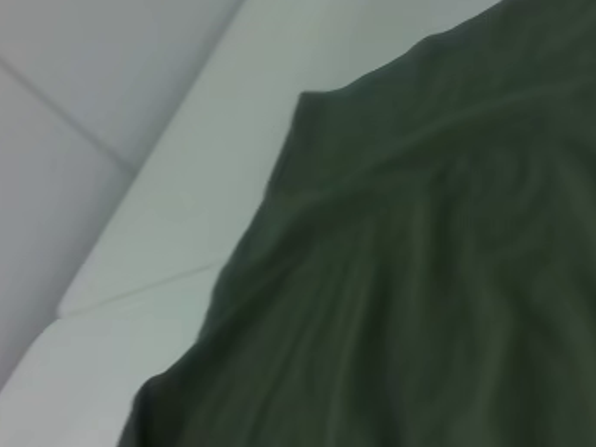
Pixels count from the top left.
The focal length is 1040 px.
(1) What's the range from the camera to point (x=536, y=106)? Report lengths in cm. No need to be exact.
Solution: Along the camera's viewing axis, point (x=536, y=106) is 55 cm out.
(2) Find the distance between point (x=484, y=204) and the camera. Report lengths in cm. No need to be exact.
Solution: The distance from the camera to point (x=484, y=204) is 52 cm.
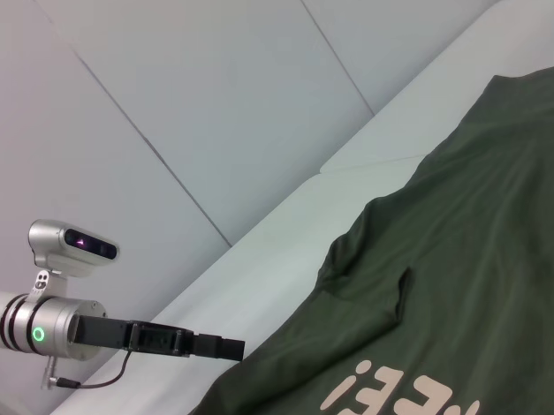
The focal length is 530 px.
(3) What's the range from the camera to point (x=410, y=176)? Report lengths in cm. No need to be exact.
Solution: Along the camera's viewing axis, point (x=410, y=176) is 67 cm out.
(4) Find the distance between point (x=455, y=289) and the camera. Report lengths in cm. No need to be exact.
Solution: The distance from the camera to point (x=455, y=289) is 41 cm.
